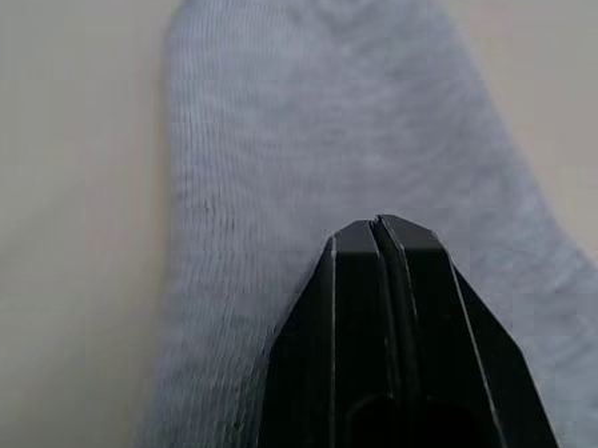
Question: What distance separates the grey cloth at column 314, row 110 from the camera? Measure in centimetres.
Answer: Maybe 11.5 cm.

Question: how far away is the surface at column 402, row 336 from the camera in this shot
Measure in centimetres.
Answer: Close to 6.3 cm.

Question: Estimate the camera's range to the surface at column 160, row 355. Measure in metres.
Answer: Somewhere near 0.082 m.

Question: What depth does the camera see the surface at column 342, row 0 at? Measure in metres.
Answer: Somewhere near 0.126 m.

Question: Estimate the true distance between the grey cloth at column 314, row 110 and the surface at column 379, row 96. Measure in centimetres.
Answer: approx 1.6 cm

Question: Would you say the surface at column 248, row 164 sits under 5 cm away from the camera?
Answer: no

